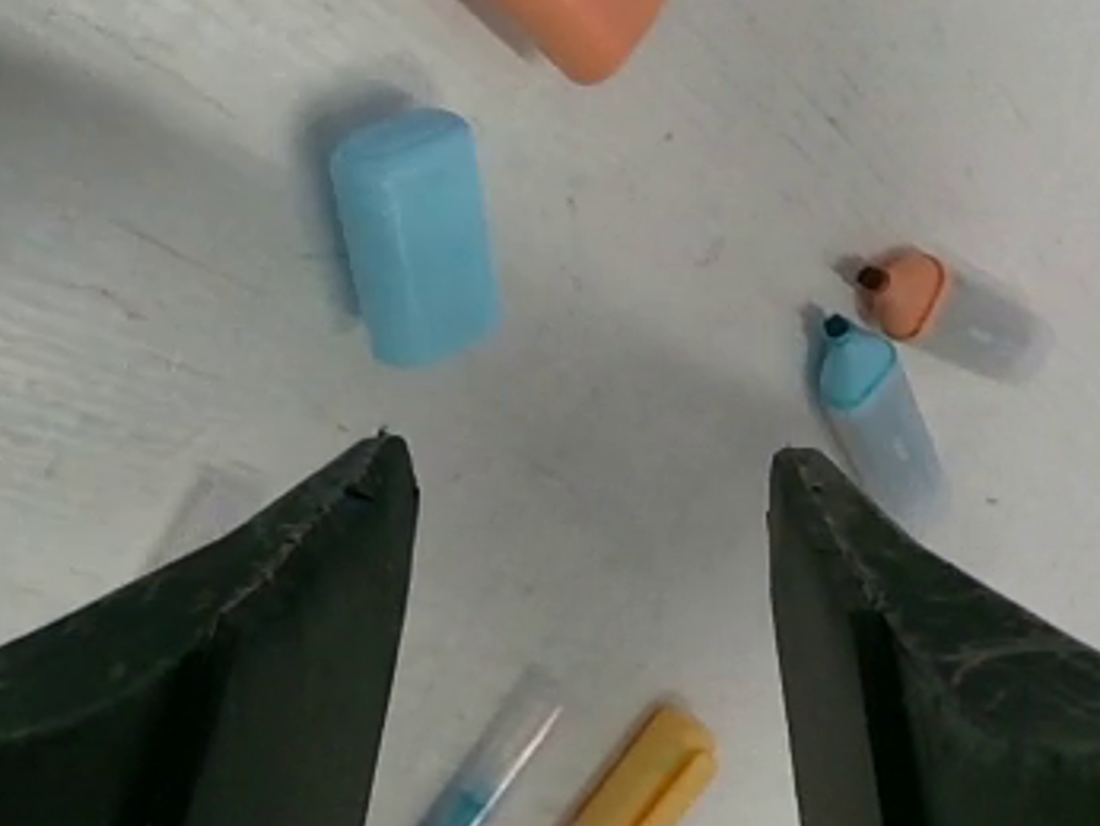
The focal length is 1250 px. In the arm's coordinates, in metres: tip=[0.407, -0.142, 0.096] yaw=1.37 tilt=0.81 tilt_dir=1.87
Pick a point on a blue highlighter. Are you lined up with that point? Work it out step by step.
Blue highlighter: pixel (405, 169)
Going straight down, the gripper lands at: (265, 250)
Error right in the image ≈ 0.017 m
Error up in the image ≈ 0.015 m
Image right, in the arm's axes = (cos(yaw), sin(yaw)) = (cos(1.37), sin(1.37)) = (0.199, 0.980)
Image up, in the arm's axes = (-sin(yaw), cos(yaw)) = (-0.980, 0.199)
Move = error right * image right + error up * image up = 0.017 * (0.199, 0.980) + 0.015 * (-0.980, 0.199) = (-0.011, 0.020) m
Target = tip + move = (0.407, -0.142) + (-0.011, 0.020) = (0.396, -0.122) m
Distance to move = sqrt((-0.011)^2 + 0.020^2) = 0.023 m
Lined up (within 0.02 m)? 0.023 >= 0.02, so no
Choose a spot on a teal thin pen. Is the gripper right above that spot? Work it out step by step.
Teal thin pen: pixel (522, 719)
Going straight down, the gripper lands at: (265, 250)
Error right in the image ≈ 0.045 m
Error up in the image ≈ -0.143 m
Image right, in the arm's axes = (cos(yaw), sin(yaw)) = (cos(1.37), sin(1.37)) = (0.199, 0.980)
Image up, in the arm's axes = (-sin(yaw), cos(yaw)) = (-0.980, 0.199)
Move = error right * image right + error up * image up = 0.045 * (0.199, 0.980) + (-0.143) * (-0.980, 0.199) = (0.149, 0.016) m
Target = tip + move = (0.407, -0.142) + (0.149, 0.016) = (0.556, -0.126) m
Distance to move = sqrt(0.149^2 + 0.016^2) = 0.150 m
Lined up (within 0.02 m)? 0.150 >= 0.02, so no
